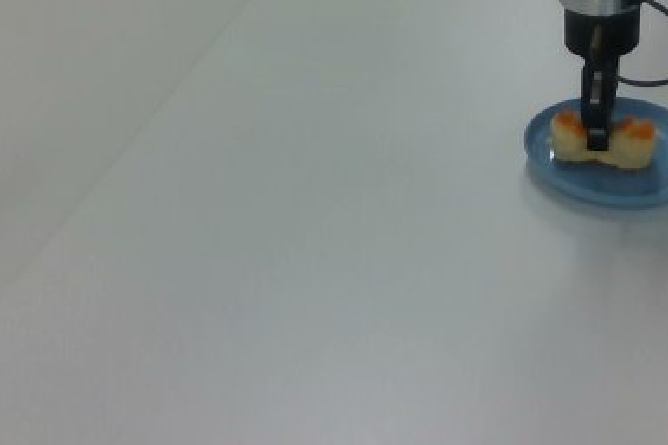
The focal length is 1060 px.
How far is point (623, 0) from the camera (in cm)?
103.1
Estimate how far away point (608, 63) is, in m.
1.08
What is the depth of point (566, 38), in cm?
109.8
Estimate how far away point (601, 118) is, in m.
1.10
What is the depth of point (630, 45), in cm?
107.2
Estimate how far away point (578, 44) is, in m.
1.08
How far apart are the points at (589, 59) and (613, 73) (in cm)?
3.9
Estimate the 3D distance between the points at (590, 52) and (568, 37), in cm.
3.0
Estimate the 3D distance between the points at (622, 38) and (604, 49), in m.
0.02
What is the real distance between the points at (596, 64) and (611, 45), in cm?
2.6
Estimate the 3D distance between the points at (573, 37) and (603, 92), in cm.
6.9
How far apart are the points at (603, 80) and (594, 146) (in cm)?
9.7
